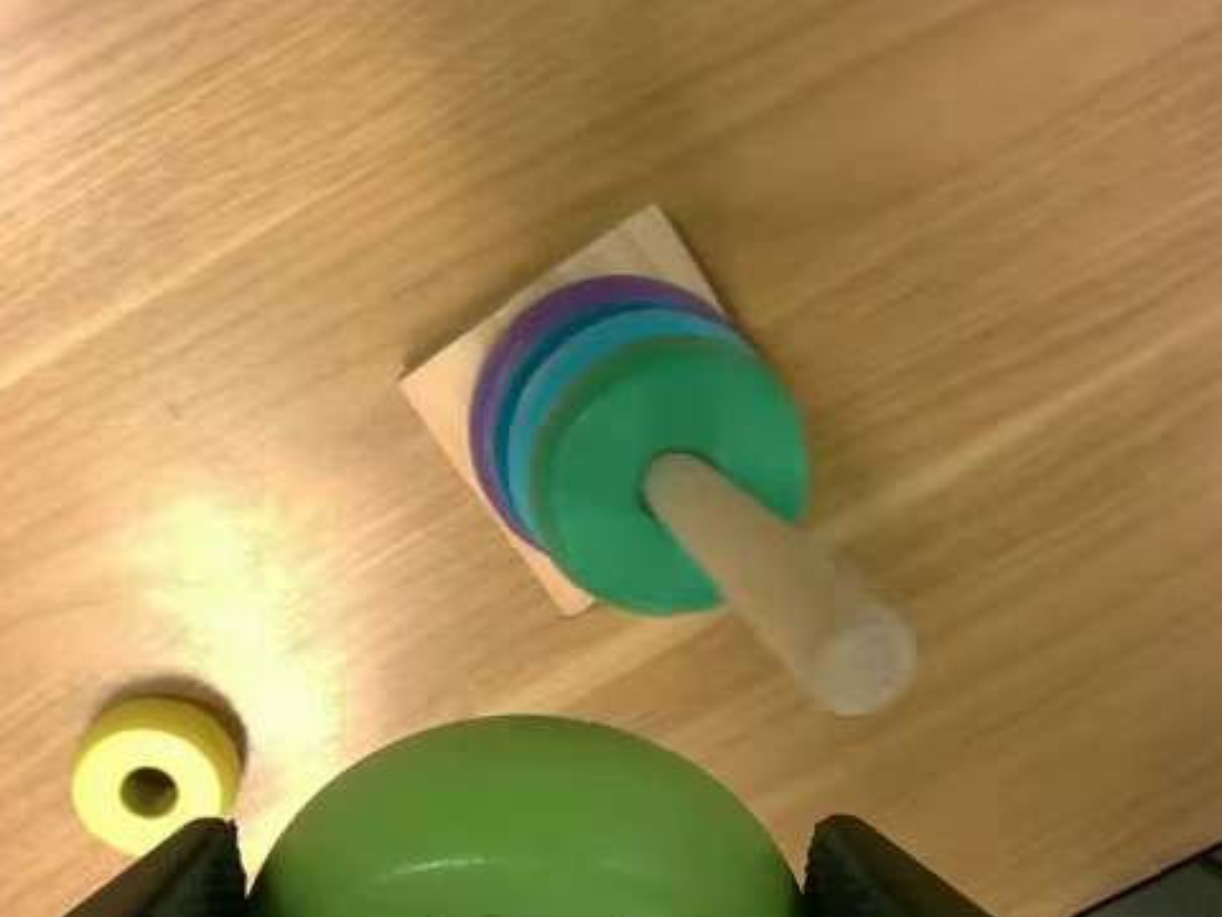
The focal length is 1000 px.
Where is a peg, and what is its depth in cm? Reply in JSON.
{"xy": [787, 589], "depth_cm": 13.6}
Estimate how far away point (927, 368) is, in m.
0.300
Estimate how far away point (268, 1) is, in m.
0.253
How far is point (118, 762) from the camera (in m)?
0.290
